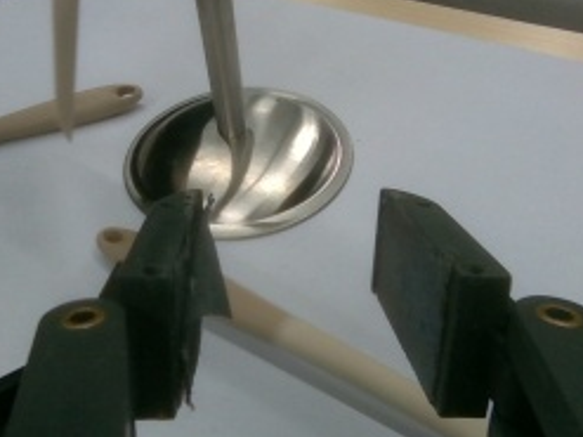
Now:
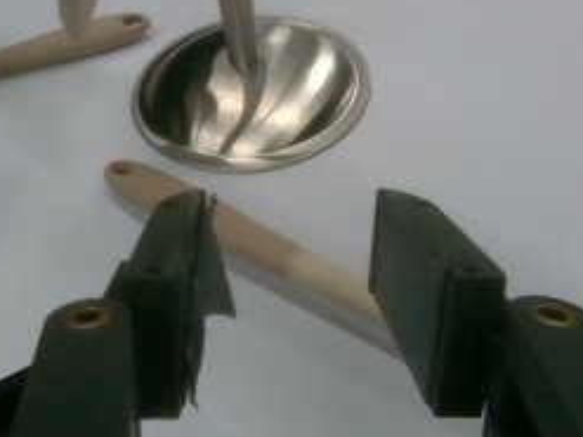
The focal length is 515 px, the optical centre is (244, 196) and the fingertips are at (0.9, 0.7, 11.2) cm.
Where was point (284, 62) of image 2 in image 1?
[270, 132]
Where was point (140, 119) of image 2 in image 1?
[132, 186]
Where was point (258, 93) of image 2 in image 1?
[245, 162]
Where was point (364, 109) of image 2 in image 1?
[347, 177]
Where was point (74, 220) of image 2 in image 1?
[66, 288]
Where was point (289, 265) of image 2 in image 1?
[278, 332]
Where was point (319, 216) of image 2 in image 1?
[306, 282]
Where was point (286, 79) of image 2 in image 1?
[272, 148]
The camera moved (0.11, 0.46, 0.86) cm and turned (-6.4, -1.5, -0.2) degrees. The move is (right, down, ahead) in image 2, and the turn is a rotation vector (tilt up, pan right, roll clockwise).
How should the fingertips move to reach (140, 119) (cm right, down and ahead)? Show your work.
In image 1: (132, 186)
Lens distortion: small
Without the rotation = (132, 186) rotated by (6.4, 1.5, 0.2) degrees = (145, 128)
Parallax in y = 128 - 119 = 9 px, too small to triangulate
Estimated depth ≈ 30.9 cm
Right of the camera = (x - centre x) * depth / focal length = (140 - 244) * 30.9 / 515 = -6.2 cm
Down from the camera = (y - centre y) * depth / focal length = (119 - 196) * 30.9 / 515 = -4.6 cm
From the fingertips = (right, down, depth) - fingertips = (-6.2, -4.6, 30.9) - (0.9, 0.7, 11.2) = (-7.1, -5.3, 19.7) cm
Between the fingers? no
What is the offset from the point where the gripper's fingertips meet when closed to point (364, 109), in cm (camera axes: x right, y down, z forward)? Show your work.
In image 1: (347, 177)
Lens distortion: small
Without the rotation = (347, 177) rotated by (6.4, 1.5, 0.2) degrees = (362, 119)
Parallax in y = 119 - 109 = 10 px
Pixels from centre = 119 - 196 = -77 px
Depth = (focal length * move down - pixels from centre * move ahead) / parallax = (515 * 0.46 - (-77) * 0.86) / 10 = (236.9 - (-66.22)) / 10 = 303.12 / 10 = 30.3 cm
Right of the camera = (x - centre x) * depth / focal length = (364 - 244) * 30.3 / 515 = 7.1 cm
Down from the camera = (y - centre y) * depth / focal length = (109 - 196) * 30.3 / 515 = -5.1 cm
From the fingertips = (right, down, depth) - fingertips = (7.1, -5.1, 30.3) - (0.9, 0.7, 11.2) = (6.2, -5.8, 19.1) cm
Between the fingers? no
